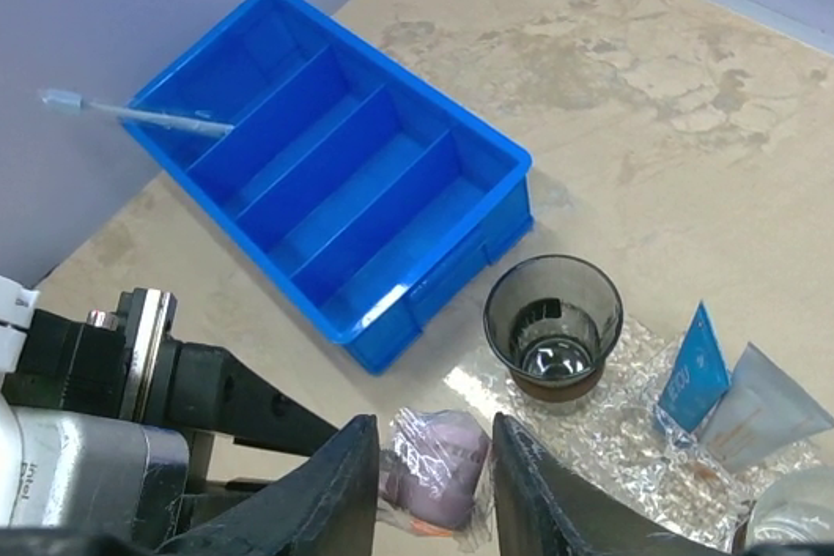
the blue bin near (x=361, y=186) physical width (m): 0.195
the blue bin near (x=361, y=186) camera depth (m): 0.571
